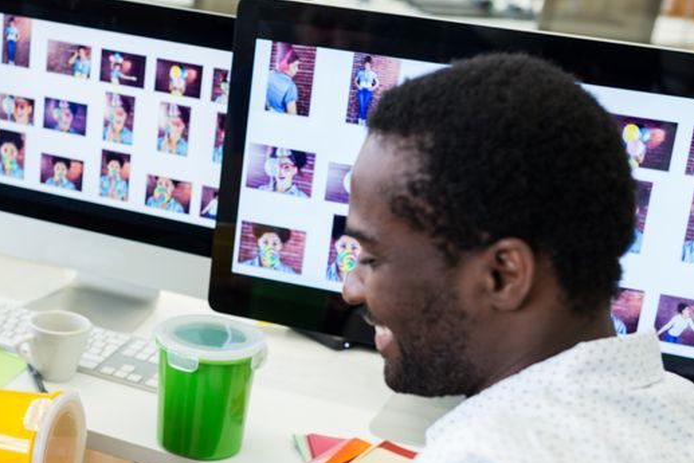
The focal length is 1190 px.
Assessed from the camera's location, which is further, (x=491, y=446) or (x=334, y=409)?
(x=334, y=409)

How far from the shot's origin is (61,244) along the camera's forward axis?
1.70 metres

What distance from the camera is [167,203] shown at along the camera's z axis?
1.65 m

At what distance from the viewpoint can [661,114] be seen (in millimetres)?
1413

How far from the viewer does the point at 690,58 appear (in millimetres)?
1387

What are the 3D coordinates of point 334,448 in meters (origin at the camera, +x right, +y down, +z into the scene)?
(-0.01, 0.26, 1.44)

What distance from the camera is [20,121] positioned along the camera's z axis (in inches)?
65.8

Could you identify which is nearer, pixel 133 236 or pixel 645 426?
pixel 645 426

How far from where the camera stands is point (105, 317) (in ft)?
5.73

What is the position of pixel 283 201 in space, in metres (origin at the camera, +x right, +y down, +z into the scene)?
(-0.08, -0.04, 1.54)

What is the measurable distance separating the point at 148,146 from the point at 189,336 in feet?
1.13

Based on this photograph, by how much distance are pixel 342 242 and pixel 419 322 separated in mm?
633

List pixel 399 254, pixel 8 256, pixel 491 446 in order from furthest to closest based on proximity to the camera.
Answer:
pixel 8 256 → pixel 399 254 → pixel 491 446

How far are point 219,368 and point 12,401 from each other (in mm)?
255

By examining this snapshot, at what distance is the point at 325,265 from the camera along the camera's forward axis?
5.09 ft

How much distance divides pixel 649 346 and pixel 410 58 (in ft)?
2.21

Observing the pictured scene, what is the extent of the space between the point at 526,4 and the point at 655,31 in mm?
786

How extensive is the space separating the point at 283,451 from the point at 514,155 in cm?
71

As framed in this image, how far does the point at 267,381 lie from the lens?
1627 millimetres

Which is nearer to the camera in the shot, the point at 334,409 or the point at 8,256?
the point at 334,409

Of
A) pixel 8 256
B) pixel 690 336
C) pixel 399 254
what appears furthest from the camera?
pixel 8 256

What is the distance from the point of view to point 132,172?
1.65 m

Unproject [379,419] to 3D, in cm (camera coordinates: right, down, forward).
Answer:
(4, 24, 156)
